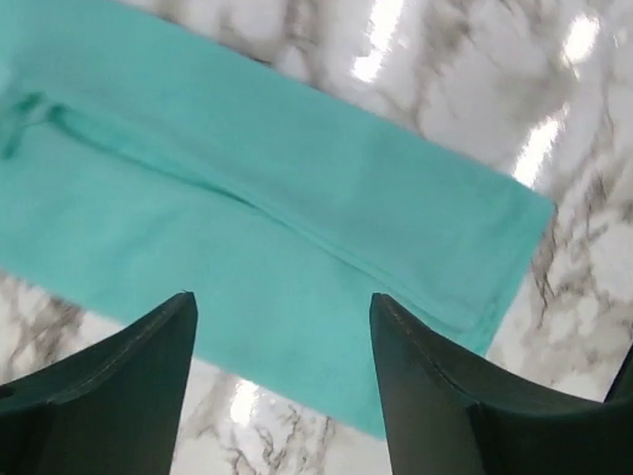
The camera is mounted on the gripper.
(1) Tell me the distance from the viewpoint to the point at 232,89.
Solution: 13.8 inches.
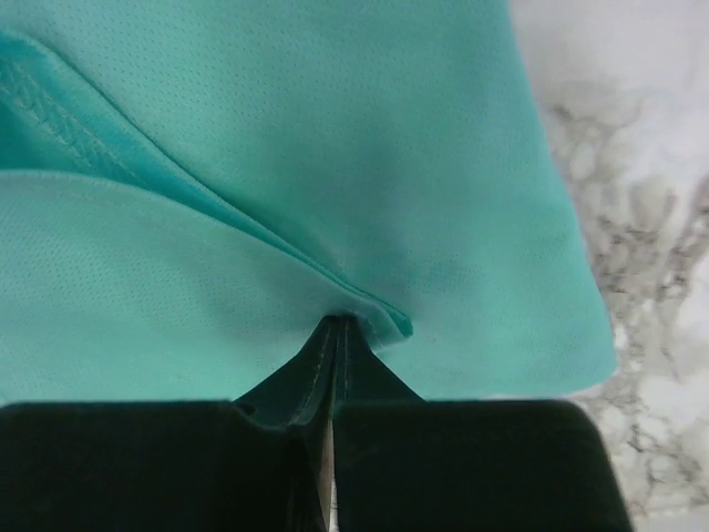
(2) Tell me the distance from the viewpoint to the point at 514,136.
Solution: 4.4 inches.
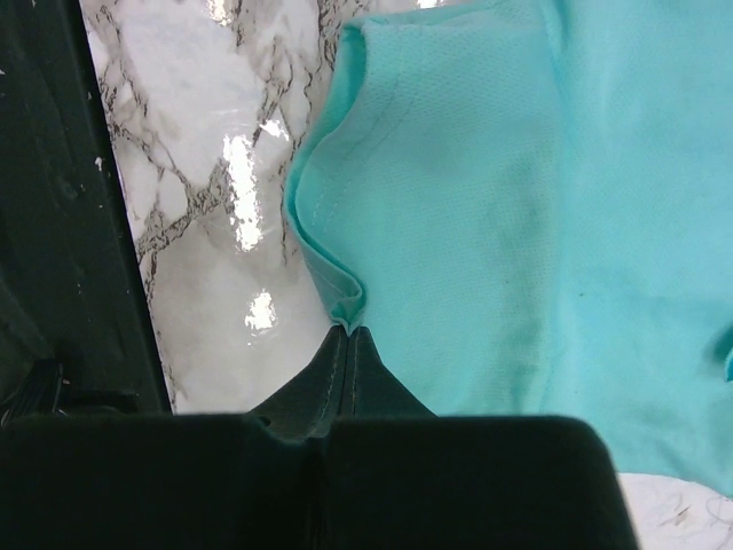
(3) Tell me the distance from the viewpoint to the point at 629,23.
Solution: 5.5 inches.
